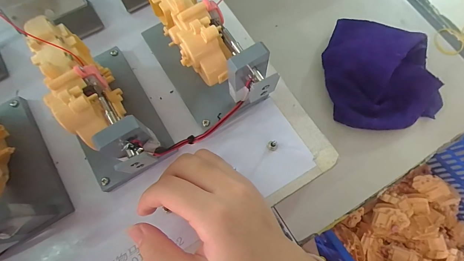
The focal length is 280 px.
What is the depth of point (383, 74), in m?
0.286
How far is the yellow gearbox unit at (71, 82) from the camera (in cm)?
20.2
